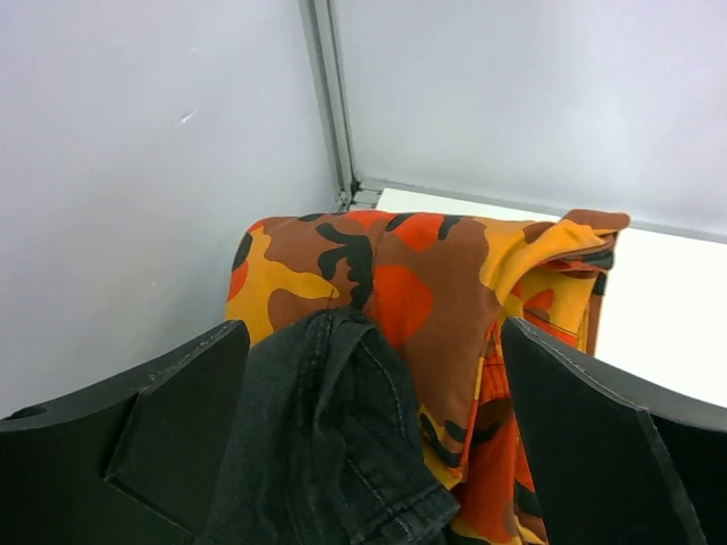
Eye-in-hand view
> depth of the surface at 410,293
0.283 meters
> From the orange camouflage-print garment @ 443,274, how far is the surface at 549,357?
0.159 meters
> closer one? the dark denim trousers @ 331,444 / the surface at 484,51
The dark denim trousers @ 331,444
> How far does the orange camouflage-print garment @ 443,274 lie from the point of view of this shot?
0.265 meters
> Quick one: depth of the surface at 31,201?
0.255 meters
